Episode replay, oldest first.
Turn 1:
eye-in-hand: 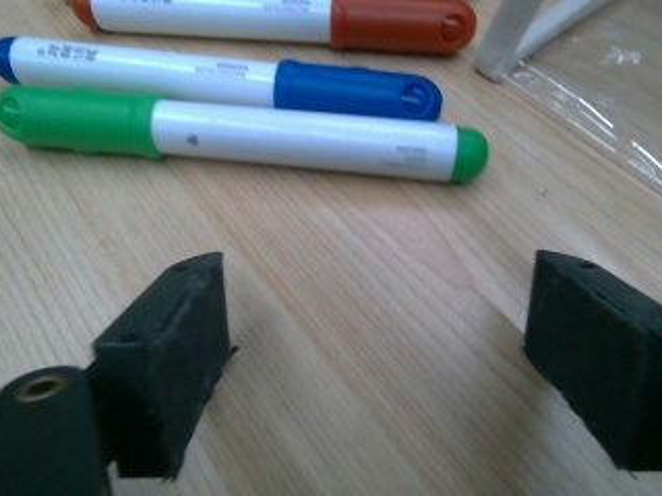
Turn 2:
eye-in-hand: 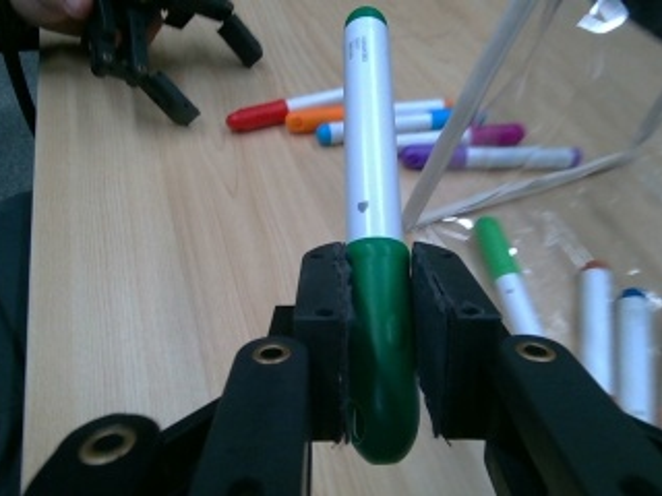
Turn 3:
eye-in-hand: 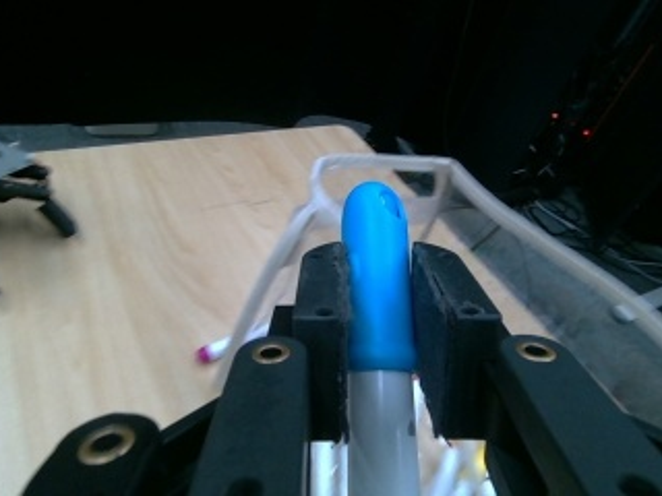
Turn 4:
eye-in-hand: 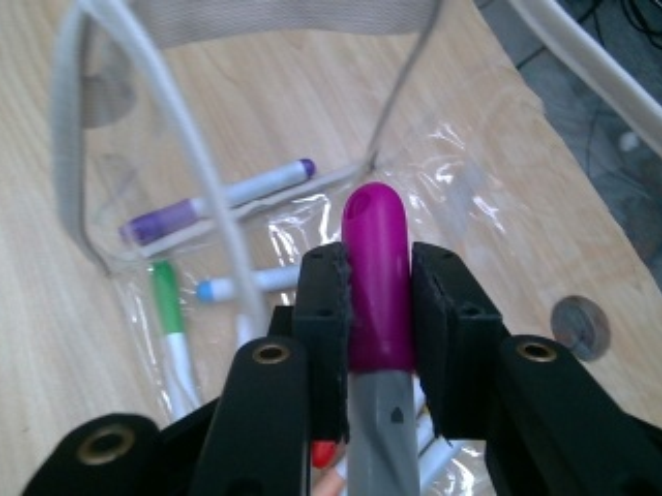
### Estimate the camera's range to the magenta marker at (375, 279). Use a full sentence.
The magenta marker at (375, 279) lies at roughly 3.9 inches from the camera.

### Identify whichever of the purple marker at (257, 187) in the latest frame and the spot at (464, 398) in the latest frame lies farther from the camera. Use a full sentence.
For the purple marker at (257, 187) in the latest frame versus the spot at (464, 398) in the latest frame, the deeper object is the purple marker at (257, 187) in the latest frame.

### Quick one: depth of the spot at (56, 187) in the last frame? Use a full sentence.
The spot at (56, 187) in the last frame is at a depth of 7.0 inches.

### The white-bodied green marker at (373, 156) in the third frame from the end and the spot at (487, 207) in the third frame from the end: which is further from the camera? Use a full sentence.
Of the pair the white-bodied green marker at (373, 156) in the third frame from the end and the spot at (487, 207) in the third frame from the end, the one farther out is the spot at (487, 207) in the third frame from the end.

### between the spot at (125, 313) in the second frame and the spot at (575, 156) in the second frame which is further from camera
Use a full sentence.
Looking at the spot at (125, 313) in the second frame and the spot at (575, 156) in the second frame, the one further back is the spot at (575, 156) in the second frame.

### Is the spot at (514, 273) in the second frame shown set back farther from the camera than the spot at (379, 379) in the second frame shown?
yes

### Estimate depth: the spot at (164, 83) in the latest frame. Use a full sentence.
The spot at (164, 83) in the latest frame has a depth from the camera of 4.3 inches.

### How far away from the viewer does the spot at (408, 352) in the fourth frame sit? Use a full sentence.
Relative to the camera, the spot at (408, 352) in the fourth frame sits at a depth of 3.6 inches.

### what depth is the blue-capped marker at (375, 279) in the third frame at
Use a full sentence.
In camera coordinates, the blue-capped marker at (375, 279) in the third frame has a depth of 3.9 inches.

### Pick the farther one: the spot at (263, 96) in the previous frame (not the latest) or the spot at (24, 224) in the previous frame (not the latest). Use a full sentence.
Out of the spot at (263, 96) in the previous frame (not the latest) and the spot at (24, 224) in the previous frame (not the latest), the one further from the camera is the spot at (263, 96) in the previous frame (not the latest).

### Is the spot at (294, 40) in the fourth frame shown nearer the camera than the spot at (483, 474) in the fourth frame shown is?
no

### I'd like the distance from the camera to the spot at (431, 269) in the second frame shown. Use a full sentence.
The camera is separated from the spot at (431, 269) in the second frame shown by 3.6 inches.

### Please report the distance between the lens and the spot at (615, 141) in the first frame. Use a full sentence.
The distance from the camera to the spot at (615, 141) in the first frame is 5.3 inches.

